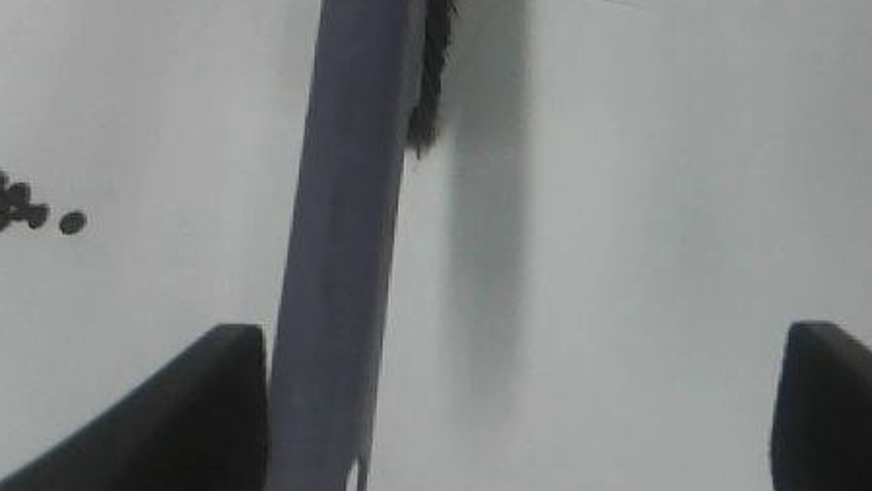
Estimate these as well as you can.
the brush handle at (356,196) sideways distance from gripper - 4.3 centimeters to the left
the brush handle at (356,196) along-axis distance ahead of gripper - 14.6 centimeters
